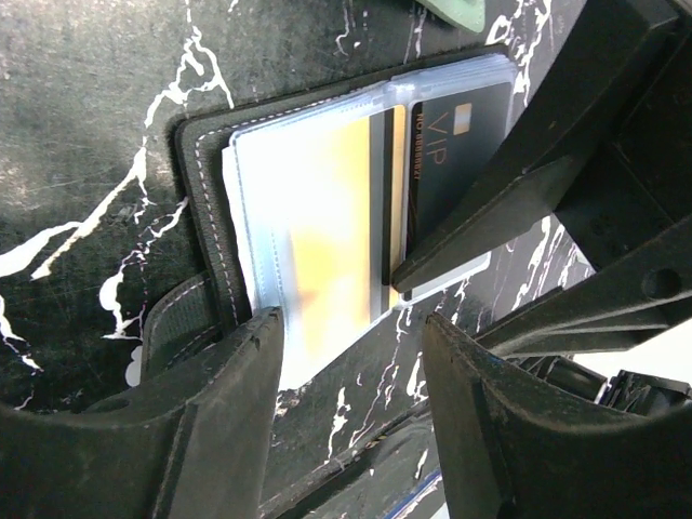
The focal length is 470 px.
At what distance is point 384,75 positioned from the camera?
160mm

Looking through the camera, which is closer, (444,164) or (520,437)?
(520,437)

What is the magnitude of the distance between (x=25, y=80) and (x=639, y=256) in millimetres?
150

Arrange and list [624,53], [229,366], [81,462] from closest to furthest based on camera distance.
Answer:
1. [81,462]
2. [229,366]
3. [624,53]

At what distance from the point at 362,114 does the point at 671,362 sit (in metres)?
0.734

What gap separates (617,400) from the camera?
1.443 ft

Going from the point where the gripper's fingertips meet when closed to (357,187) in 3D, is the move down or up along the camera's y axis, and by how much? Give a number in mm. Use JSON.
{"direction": "up", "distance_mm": 43}

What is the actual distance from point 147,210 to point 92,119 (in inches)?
0.96

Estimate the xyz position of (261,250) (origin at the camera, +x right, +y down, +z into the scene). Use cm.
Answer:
(-2.4, -0.3, 13.4)

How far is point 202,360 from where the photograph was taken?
0.100 meters

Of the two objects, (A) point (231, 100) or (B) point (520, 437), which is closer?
(B) point (520, 437)

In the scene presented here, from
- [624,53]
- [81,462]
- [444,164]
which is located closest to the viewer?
[81,462]

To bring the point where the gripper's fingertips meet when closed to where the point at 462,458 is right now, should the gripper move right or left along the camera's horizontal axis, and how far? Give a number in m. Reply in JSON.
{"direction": "right", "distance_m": 0.022}

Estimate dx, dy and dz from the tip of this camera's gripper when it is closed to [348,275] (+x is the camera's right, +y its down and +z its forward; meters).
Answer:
(0.000, -0.014, 0.018)

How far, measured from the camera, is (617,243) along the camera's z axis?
17.0 centimetres

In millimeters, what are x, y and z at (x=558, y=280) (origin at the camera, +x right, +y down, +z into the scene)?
(203, 20, 440)

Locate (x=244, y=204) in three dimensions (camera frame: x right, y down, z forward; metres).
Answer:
(-0.027, -0.014, 0.125)

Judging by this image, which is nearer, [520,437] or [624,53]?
[520,437]

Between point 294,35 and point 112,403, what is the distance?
10.3cm

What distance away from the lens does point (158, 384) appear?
3.45 inches

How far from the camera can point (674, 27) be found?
0.394 feet

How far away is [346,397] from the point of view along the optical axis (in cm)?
22.1

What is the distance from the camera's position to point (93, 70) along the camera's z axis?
9.7cm

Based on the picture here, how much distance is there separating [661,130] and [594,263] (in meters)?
0.064

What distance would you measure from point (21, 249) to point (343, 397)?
0.153 metres

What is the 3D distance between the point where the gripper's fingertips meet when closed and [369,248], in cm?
3.2

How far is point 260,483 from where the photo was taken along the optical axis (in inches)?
4.68
